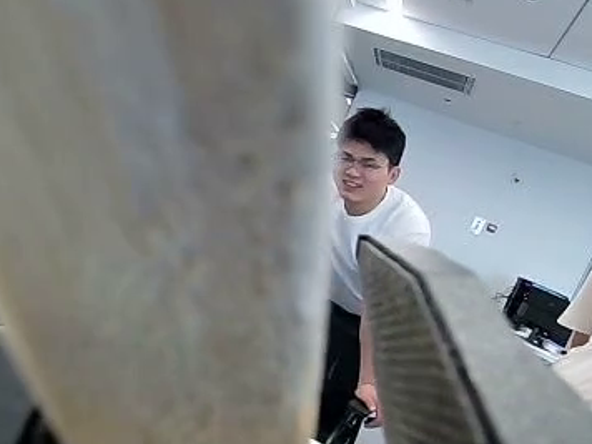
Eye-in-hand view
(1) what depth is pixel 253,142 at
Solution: Roughly 1.7 in.
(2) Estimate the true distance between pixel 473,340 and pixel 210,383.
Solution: approx 1.3 in
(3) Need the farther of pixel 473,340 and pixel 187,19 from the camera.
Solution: The more distant is pixel 473,340.
